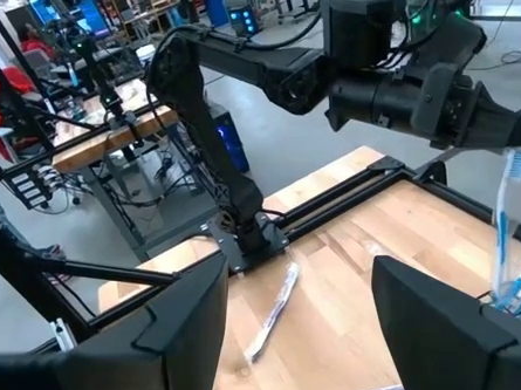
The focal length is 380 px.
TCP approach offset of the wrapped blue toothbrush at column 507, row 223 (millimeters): 230
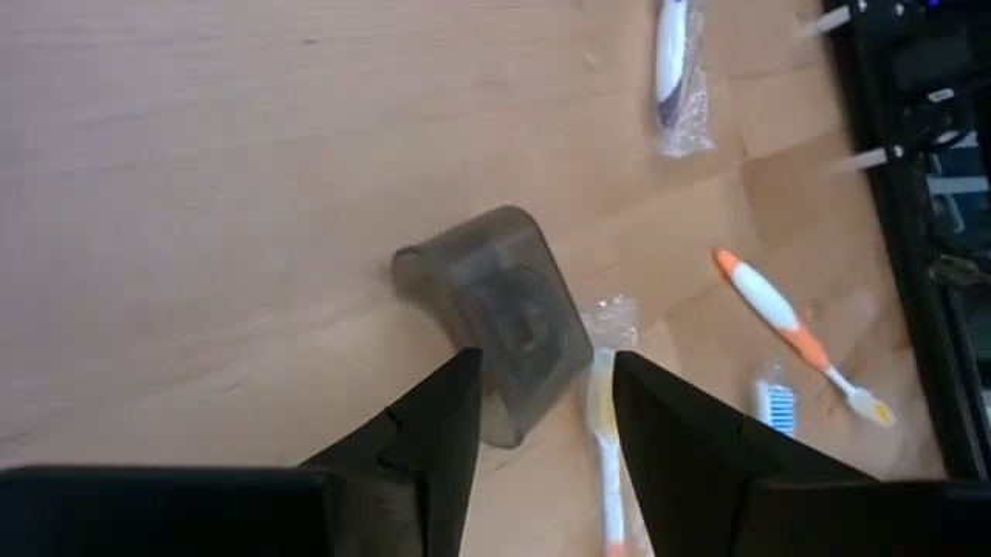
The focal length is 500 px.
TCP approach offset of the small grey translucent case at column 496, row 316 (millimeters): 15
